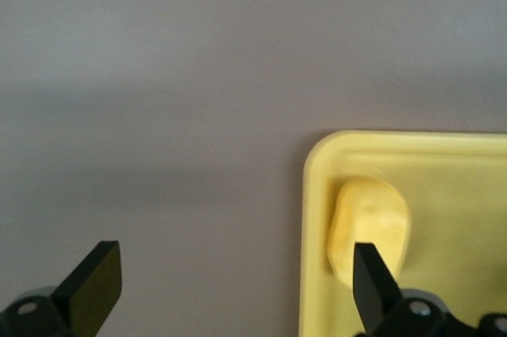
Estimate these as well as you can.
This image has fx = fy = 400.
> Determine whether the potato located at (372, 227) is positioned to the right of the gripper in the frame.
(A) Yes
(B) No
A
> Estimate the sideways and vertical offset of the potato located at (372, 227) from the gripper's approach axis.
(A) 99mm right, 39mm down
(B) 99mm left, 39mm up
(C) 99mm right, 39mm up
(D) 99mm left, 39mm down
A
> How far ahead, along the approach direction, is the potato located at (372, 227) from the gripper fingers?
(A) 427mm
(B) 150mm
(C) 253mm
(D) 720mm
B
